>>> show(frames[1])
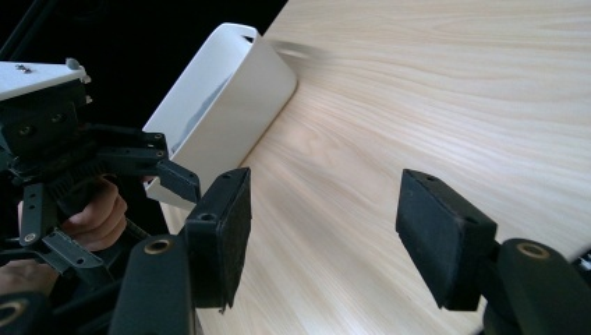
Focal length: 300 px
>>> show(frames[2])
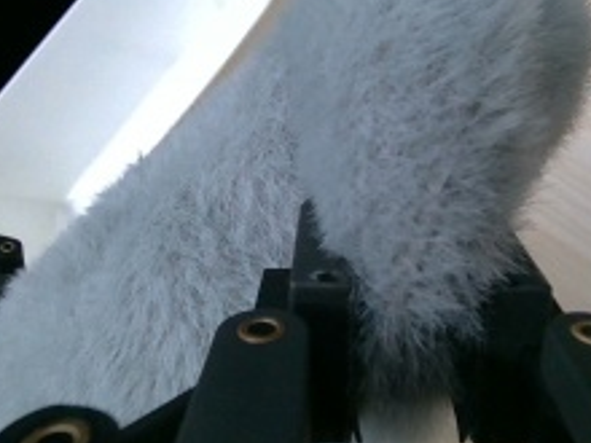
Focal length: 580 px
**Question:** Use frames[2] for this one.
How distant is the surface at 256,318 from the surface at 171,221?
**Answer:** 6.6 centimetres

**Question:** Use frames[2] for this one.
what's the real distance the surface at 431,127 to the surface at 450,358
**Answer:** 3.3 centimetres

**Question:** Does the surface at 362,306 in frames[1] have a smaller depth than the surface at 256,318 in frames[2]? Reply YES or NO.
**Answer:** NO

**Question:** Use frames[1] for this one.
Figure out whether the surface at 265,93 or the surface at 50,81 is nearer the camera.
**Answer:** the surface at 50,81

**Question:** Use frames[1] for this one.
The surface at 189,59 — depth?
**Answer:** 108.9 centimetres

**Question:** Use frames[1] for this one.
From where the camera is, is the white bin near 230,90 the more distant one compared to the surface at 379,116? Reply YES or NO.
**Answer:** YES

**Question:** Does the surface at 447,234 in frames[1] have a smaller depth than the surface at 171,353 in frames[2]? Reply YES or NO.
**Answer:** YES

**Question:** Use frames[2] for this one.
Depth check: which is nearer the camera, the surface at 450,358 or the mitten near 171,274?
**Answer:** the surface at 450,358

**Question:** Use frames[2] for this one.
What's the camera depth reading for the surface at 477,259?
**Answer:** 7.9 centimetres

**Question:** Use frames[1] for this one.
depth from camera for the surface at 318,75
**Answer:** 42.3 centimetres

